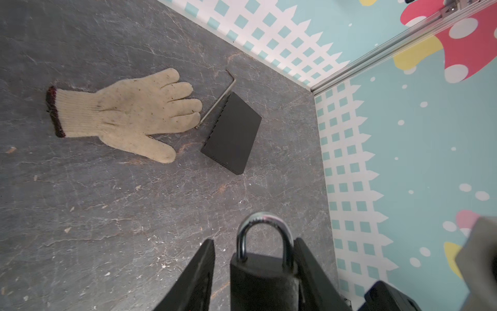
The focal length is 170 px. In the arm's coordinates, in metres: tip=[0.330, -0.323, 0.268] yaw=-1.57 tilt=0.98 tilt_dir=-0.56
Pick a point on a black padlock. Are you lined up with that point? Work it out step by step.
Black padlock: at (263, 280)
Going straight down, the gripper lands at: (250, 250)
Offset right in the image ≈ -0.007 m (as if seen from straight overhead; perspective puts the point's pixel right of the landing spot)
Offset up in the image ≈ -0.007 m
Image right, in the arm's axes = (cos(yaw), sin(yaw)) = (cos(-1.57), sin(-1.57)) = (0.001, -1.000)
Image up, in the arm's axes = (-sin(yaw), cos(yaw)) = (1.000, 0.001)
Move = offset right × image right + offset up × image up = -0.007 × (0.001, -1.000) + (-0.007) × (1.000, 0.001) = (-0.007, 0.007) m
Goal = tip + move = (0.330, -0.323) + (-0.007, 0.007) = (0.323, -0.316) m
Distance to move = √((-0.007)² + 0.007²) = 0.010 m
Lined up (within 0.02 m)? 0.010 < 0.02, so yes
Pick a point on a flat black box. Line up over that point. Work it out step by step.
Flat black box: at (232, 135)
Going straight down, the gripper lands at: (250, 250)
Offset right in the image ≈ 0.128 m (as if seen from straight overhead; perspective puts the point's pixel left of the landing spot)
Offset up in the image ≈ 0.172 m
Image right, in the arm's axes = (cos(yaw), sin(yaw)) = (cos(-1.57), sin(-1.57)) = (0.001, -1.000)
Image up, in the arm's axes = (-sin(yaw), cos(yaw)) = (1.000, 0.001)
Move = offset right × image right + offset up × image up = 0.128 × (0.001, -1.000) + 0.172 × (1.000, 0.001) = (0.172, -0.128) m
Goal = tip + move = (0.330, -0.323) + (0.172, -0.128) = (0.502, -0.451) m
Distance to move = √(0.172² + (-0.128)²) = 0.214 m
Lined up already (within 0.02 m)? 0.214 ≥ 0.02, so no
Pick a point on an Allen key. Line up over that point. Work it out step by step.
Allen key: at (217, 102)
Going straight down, the gripper lands at: (250, 250)
Offset right in the image ≈ 0.096 m (as if seen from straight overhead; perspective puts the point's pixel left of the landing spot)
Offset up in the image ≈ 0.248 m
Image right, in the arm's axes = (cos(yaw), sin(yaw)) = (cos(-1.57), sin(-1.57)) = (0.001, -1.000)
Image up, in the arm's axes = (-sin(yaw), cos(yaw)) = (1.000, 0.001)
Move = offset right × image right + offset up × image up = 0.096 × (0.001, -1.000) + 0.248 × (1.000, 0.001) = (0.248, -0.096) m
Goal = tip + move = (0.330, -0.323) + (0.248, -0.096) = (0.578, -0.419) m
Distance to move = √(0.248² + (-0.096)²) = 0.266 m
Lined up already (within 0.02 m)? 0.266 ≥ 0.02, so no
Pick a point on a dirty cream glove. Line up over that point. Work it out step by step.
Dirty cream glove: at (129, 113)
Going straight down, the gripper lands at: (250, 250)
Offset right in the image ≈ -0.063 m
Offset up in the image ≈ 0.167 m
Image right, in the arm's axes = (cos(yaw), sin(yaw)) = (cos(-1.57), sin(-1.57)) = (0.001, -1.000)
Image up, in the arm's axes = (-sin(yaw), cos(yaw)) = (1.000, 0.001)
Move = offset right × image right + offset up × image up = -0.063 × (0.001, -1.000) + 0.167 × (1.000, 0.001) = (0.167, 0.063) m
Goal = tip + move = (0.330, -0.323) + (0.167, 0.063) = (0.497, -0.260) m
Distance to move = √(0.167² + 0.063²) = 0.178 m
Lined up already (within 0.02 m)? 0.178 ≥ 0.02, so no
